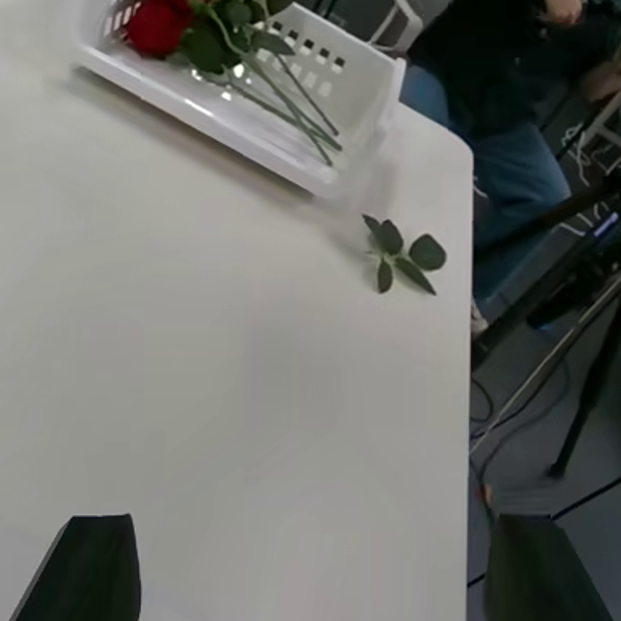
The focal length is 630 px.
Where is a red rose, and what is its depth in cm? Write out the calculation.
Position in the image: (152, 26)
Opposite edges: (133, 15), (179, 44)
Apparent span = sqrt((179 - 133)^2 + (44 - 15)^2) = 54 px
Real span ≈ 6.1 cm
Depth = focal length * real span / apparent span = 630 * 6.1 / 54 = 71.2 cm
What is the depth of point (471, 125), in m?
1.667
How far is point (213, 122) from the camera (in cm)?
68.2
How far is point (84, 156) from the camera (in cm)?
60.3
